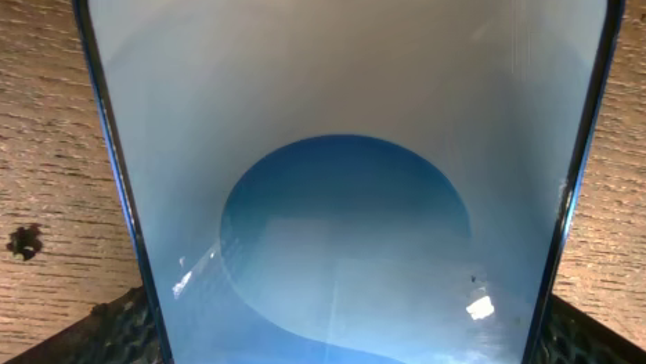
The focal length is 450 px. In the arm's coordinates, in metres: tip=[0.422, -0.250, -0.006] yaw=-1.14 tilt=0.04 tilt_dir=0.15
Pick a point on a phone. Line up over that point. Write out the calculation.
Phone: pixel (349, 79)
Where the gripper would land: (350, 313)
Offset right in the picture ≈ -0.001 m
Offset up in the picture ≈ 0.053 m
Picture right, in the arm's axes = (cos(yaw), sin(yaw)) = (cos(-1.14), sin(-1.14)) = (0.418, -0.909)
Picture up, in the arm's axes = (-sin(yaw), cos(yaw)) = (0.909, 0.418)
Move = offset right * picture right + offset up * picture up = -0.001 * (0.418, -0.909) + 0.053 * (0.909, 0.418) = (0.048, 0.023) m
Goal = tip + move = (0.422, -0.250) + (0.048, 0.023) = (0.470, -0.227) m
Distance to move = sqrt(0.048^2 + 0.023^2) = 0.053 m
Lined up already (within 0.02 m)? 0.053 >= 0.02, so no
